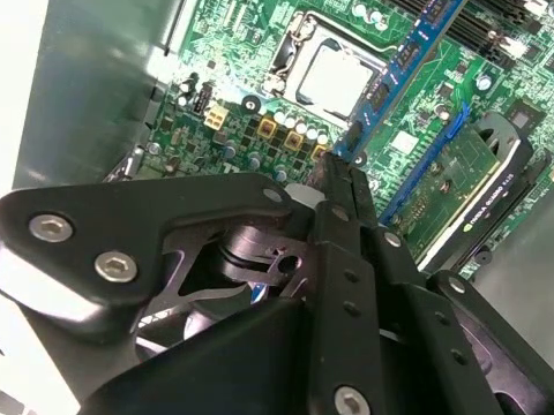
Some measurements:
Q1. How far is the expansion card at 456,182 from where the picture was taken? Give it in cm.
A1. It's about 23.3 centimetres away.

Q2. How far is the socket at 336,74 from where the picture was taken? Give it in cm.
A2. It's about 25.9 centimetres away.

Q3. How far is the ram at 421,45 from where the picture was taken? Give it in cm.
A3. It's about 16.7 centimetres away.

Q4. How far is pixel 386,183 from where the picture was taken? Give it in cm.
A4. It's about 29.7 centimetres away.

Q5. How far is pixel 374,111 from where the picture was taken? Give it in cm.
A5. It's about 17.5 centimetres away.

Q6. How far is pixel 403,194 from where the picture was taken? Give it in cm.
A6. It's about 28.8 centimetres away.

